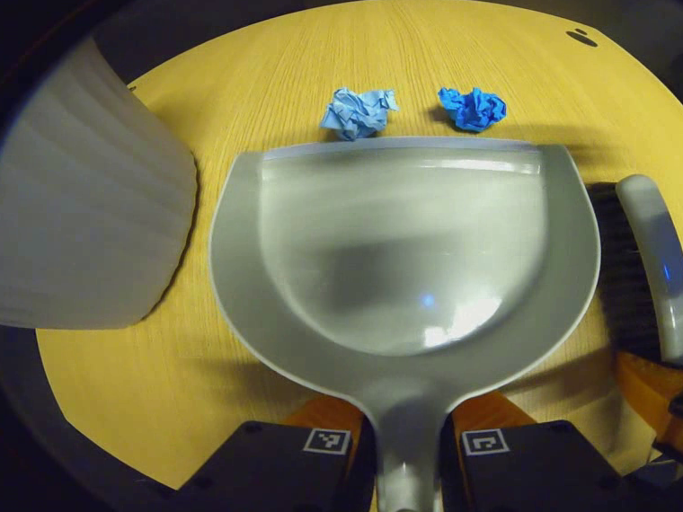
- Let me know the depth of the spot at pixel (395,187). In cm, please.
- 16.8 cm or so.
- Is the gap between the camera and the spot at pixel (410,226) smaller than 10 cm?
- No.
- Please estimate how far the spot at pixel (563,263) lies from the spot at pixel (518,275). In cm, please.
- Somewhere around 2.8 cm.
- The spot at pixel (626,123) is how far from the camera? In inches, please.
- The spot at pixel (626,123) sits about 6.0 in away.
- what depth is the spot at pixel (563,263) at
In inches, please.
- It's 4.8 in away.
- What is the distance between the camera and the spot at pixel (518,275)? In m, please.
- Roughly 0.141 m.
